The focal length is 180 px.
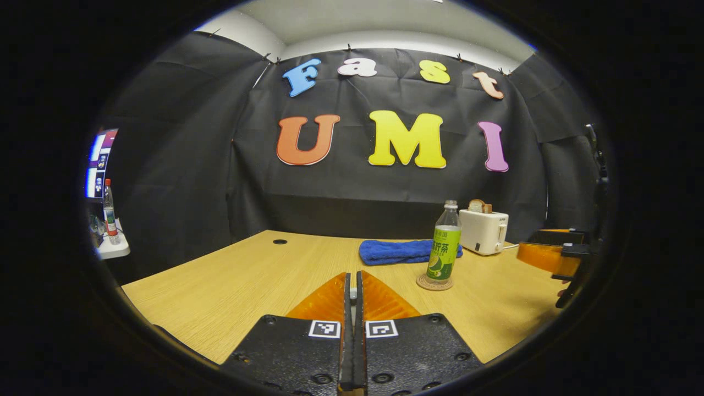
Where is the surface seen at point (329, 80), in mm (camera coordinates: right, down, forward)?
(-124, -780, 764)

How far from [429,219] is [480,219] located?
9.27 inches

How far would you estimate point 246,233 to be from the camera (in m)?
0.778

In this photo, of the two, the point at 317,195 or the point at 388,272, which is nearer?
the point at 388,272

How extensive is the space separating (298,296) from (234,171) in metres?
0.801

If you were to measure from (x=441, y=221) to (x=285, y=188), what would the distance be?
2.141 feet

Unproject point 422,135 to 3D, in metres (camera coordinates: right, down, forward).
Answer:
(0.314, -0.337, 0.681)

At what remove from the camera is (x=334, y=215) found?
71.7cm

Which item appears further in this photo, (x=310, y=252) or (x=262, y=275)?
(x=310, y=252)

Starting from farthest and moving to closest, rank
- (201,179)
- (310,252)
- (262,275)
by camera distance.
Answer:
1. (201,179)
2. (310,252)
3. (262,275)

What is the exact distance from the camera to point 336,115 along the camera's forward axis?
0.755 meters

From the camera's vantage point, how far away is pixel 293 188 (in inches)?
29.32

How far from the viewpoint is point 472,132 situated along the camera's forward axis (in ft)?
2.075

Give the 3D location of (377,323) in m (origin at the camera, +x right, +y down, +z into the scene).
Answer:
(0.013, 0.069, 0.067)

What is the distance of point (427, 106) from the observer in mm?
682

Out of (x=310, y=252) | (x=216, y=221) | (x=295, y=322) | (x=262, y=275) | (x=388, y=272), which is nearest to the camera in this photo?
(x=295, y=322)

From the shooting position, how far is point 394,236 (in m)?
0.693

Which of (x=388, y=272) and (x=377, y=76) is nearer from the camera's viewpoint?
(x=388, y=272)

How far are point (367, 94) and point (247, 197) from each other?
84.1 centimetres

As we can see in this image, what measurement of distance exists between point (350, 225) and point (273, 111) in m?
0.811

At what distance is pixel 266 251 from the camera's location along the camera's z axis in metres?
0.484

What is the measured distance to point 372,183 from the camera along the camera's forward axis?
0.703m

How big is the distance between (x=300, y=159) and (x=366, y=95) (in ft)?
1.618
